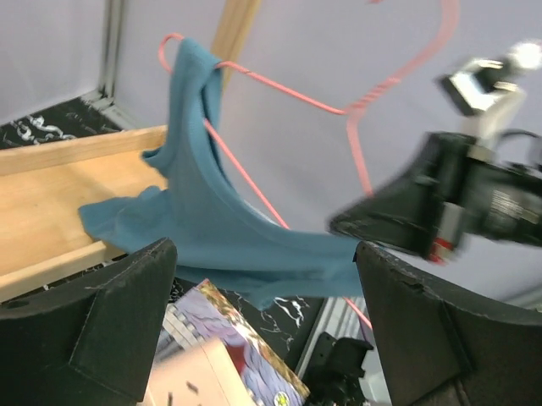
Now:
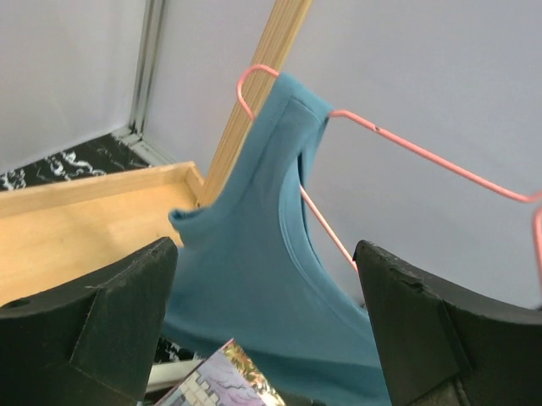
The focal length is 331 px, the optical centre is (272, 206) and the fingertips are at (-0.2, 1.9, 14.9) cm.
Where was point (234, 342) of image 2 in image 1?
[208, 282]
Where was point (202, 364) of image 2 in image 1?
[179, 299]
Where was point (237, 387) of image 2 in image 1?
[212, 319]
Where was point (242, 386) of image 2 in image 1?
[216, 317]
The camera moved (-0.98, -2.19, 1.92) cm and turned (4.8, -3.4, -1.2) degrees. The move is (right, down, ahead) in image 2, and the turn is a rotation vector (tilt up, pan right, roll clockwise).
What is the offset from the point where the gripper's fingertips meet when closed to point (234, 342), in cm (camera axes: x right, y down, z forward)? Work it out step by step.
Same point in image 1: (208, 282)
Lens distortion: small
Corrected for the turn = (208, 282) rotated by (-4.8, 3.4, 1.2) degrees = (225, 310)
Disparity in y = 310 - 342 = -32 px
Pixels from centre = 310 - 206 = 104 px
Depth = (focal length · move down - pixels from centre · move ahead) / disparity = (331 · (-2.19) - 104 · 1.92) / (-32) = (-724.89 - 199.68) / (-32) = -924.57 / (-32) = 28.9 cm
Right of the camera = (x - centre x) · depth / focal length = (234 - 272) · 28.9 / 331 = -3.3 cm
Down from the camera = (y - centre y) · depth / focal length = (342 - 206) · 28.9 / 331 = 11.9 cm
Offset = (right, down, depth) - fingertips = (-3.3, 11.9, 28.9) - (-0.2, 1.9, 14.9) = (-3.1, 10.0, 14.0) cm
Would the fingertips close on that exact spot? no
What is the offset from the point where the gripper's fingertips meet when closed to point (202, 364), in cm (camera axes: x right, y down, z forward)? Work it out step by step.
Same point in image 1: (179, 299)
Lens distortion: small
Corrected for the turn = (179, 299) rotated by (-4.8, 3.4, 1.2) degrees = (195, 326)
Disparity in y = 326 - 364 = -38 px
Pixels from centre = 326 - 206 = 120 px
Depth = (focal length · move down - pixels from centre · move ahead) / disparity = (331 · (-2.19) - 120 · 1.92) / (-38) = (-724.89 - 230.4) / (-38) = -955.29 / (-38) = 25.1 cm
Right of the camera ≈ -5.3 cm
Down from the camera ≈ 12.2 cm
Offset = (right, down, depth) - fingertips = (-5.3, 12.2, 25.1) - (-0.2, 1.9, 14.9) = (-5.1, 10.3, 10.2) cm
Would the fingertips close on that exact spot? no
